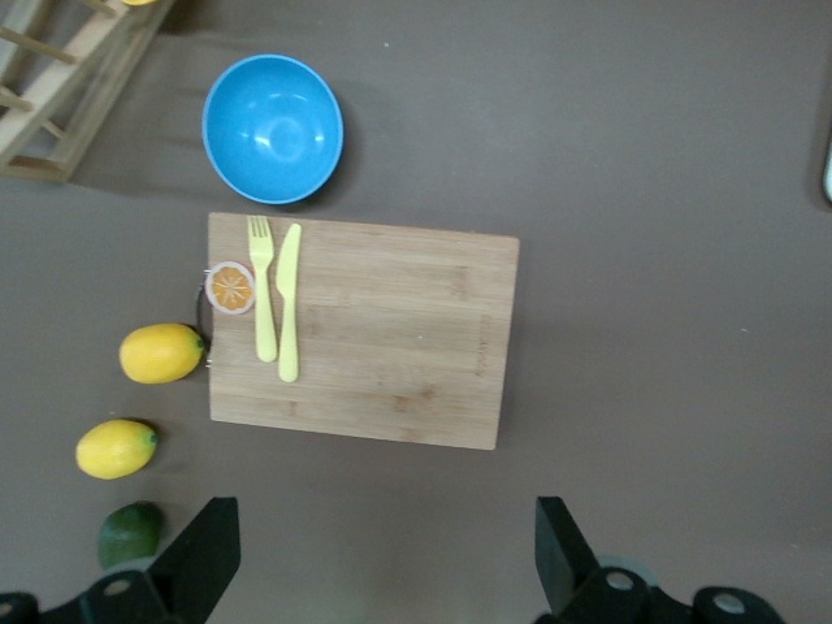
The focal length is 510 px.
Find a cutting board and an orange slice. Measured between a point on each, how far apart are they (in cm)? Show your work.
Cutting board: at (406, 306), depth ~ 54.6 cm
Orange slice: at (229, 282), depth ~ 54.9 cm
Offset in the image plane ~ 19.5 cm
Depth offset = 54.9 - 54.6 = 0.3 cm
Total distance = sqrt(offset in the image plane**2 + depth offset**2) = sqrt(19.5**2 + 0.3**2) = 19.5 cm
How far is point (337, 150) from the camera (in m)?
0.48
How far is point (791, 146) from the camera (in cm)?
49.4
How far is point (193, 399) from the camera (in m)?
0.60
